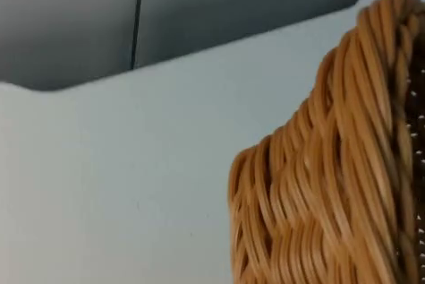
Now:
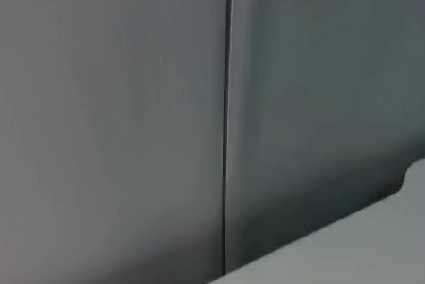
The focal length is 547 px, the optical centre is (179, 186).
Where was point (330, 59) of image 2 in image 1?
out of view
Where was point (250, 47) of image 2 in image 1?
out of view
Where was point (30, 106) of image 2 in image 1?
out of view
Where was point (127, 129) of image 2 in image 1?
out of view
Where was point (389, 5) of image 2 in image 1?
out of view
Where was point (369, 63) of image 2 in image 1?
out of view
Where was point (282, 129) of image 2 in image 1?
out of view
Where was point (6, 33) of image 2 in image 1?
out of view
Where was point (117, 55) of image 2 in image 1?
out of view
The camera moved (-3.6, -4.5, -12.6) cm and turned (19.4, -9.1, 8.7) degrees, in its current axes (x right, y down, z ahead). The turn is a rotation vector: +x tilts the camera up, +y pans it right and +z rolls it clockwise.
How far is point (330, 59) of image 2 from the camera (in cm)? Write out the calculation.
Match in image 1: out of view, so can't triangulate
Depth ~ 62.0 cm
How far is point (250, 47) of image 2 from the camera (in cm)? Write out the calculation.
Match in image 1: out of view, so can't triangulate
Depth ~ 55.0 cm
